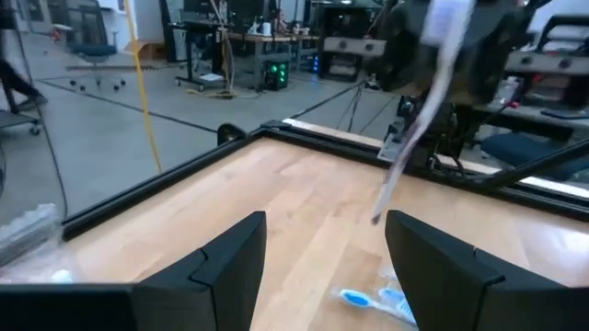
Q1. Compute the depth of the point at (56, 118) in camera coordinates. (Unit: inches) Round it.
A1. Roughly 121in from the viewpoint.

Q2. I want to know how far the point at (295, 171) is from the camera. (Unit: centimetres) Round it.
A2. Somewhere near 59cm.

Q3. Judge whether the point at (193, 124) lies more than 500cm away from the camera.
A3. no

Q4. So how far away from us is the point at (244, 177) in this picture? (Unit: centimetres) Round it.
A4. About 54cm.

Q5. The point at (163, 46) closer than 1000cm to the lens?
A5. yes

